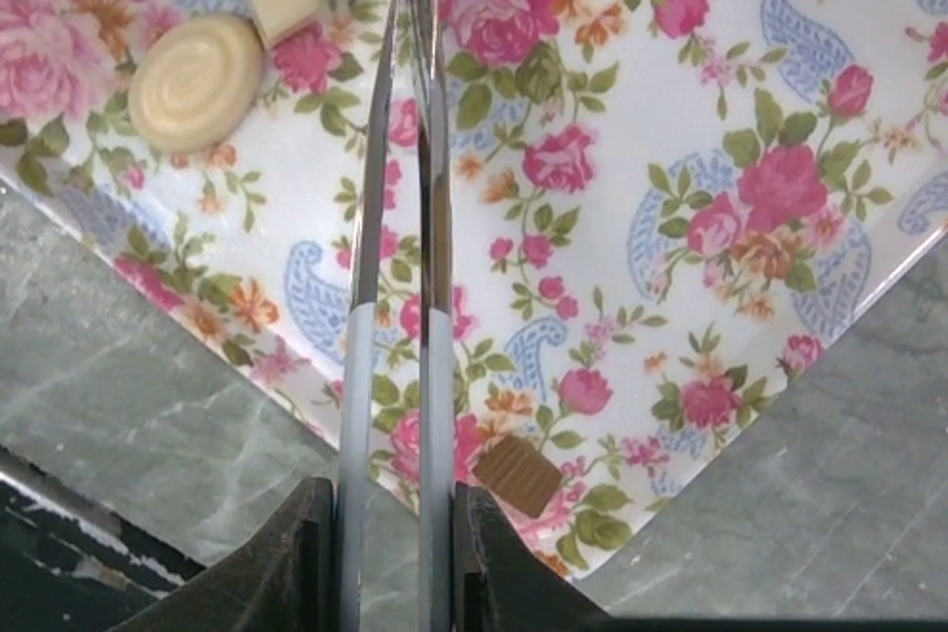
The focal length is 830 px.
Question: can u tell if the cream-white chocolate at (x=196, y=81) is left or right of gripper
Reply in plain English.
Answer: From the hand's current position, the cream-white chocolate at (x=196, y=81) is to the left.

Question: What is the forward (approach-axis) distance from the jaw tips to the cream-white chocolate at (x=196, y=81)? Reply in plain English.
Answer: Measured along the approach axis, the fingertips are short of the cream-white chocolate at (x=196, y=81) by 10.6 cm.

